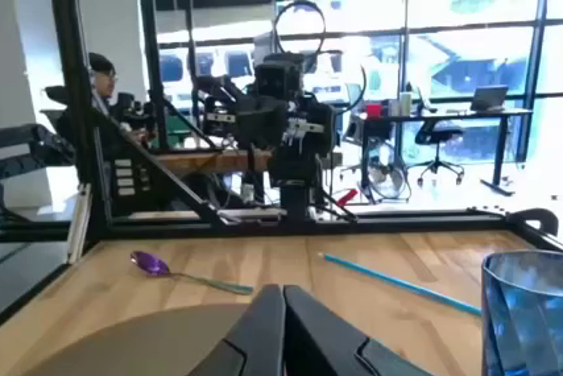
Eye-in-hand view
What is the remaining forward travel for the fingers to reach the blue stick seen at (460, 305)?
Looks like 33.2cm.
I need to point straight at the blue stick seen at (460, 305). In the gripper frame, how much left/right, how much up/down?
Shift 23.0cm to the right and 19.3cm down.
